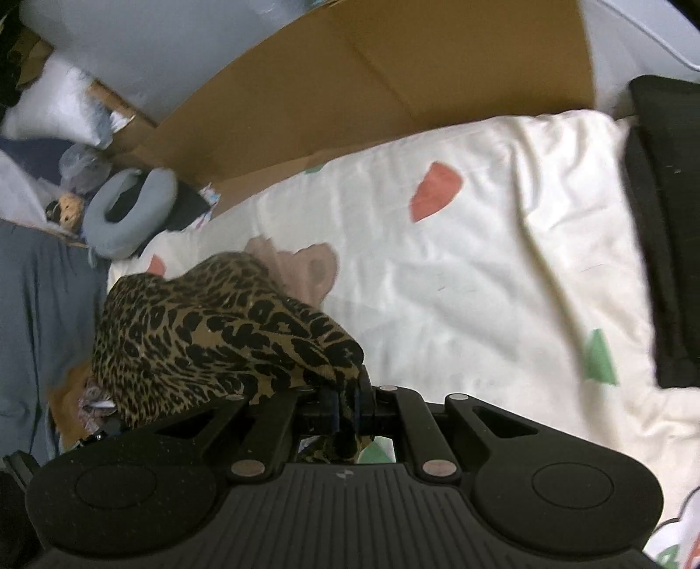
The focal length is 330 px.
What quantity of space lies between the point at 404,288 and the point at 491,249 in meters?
0.087

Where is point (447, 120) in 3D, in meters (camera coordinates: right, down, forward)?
(0.120, -0.222, 0.355)

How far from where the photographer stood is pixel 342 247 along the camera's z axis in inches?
14.51

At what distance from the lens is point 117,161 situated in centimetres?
63.8

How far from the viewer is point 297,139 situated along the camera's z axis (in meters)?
0.498

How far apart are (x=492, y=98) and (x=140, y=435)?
404mm

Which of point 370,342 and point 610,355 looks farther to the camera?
point 370,342

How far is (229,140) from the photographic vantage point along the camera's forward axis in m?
0.549

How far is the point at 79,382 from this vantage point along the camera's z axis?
1.589 ft

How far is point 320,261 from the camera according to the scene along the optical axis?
0.380 meters

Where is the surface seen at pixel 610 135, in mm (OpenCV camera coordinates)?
(252, -159, 214)

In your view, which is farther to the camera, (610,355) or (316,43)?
(316,43)

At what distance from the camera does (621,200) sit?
0.199 metres

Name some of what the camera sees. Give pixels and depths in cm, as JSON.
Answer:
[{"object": "white bedsheet", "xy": [459, 271], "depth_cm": 27.7}]

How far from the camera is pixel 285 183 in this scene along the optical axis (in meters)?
0.493

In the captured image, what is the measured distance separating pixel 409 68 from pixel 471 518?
1.275 feet

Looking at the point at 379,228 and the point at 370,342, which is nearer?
the point at 370,342

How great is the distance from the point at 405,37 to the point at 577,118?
194mm
